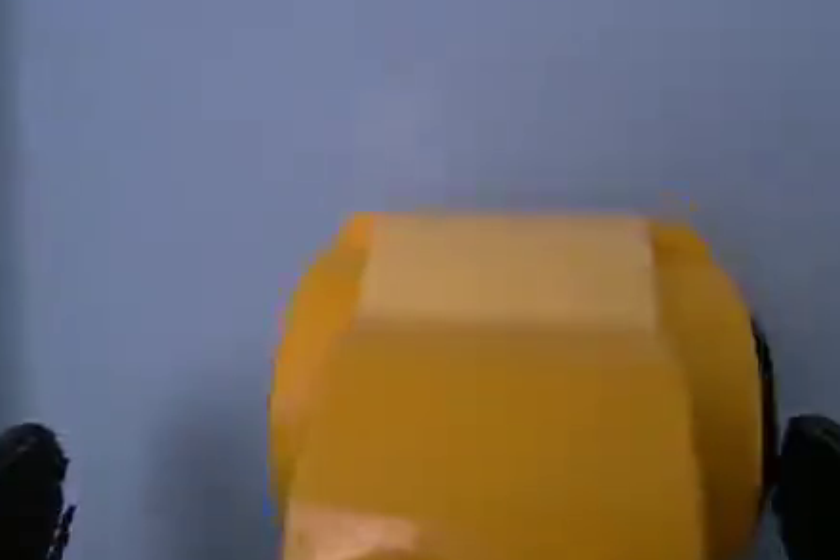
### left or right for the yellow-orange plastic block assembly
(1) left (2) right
2

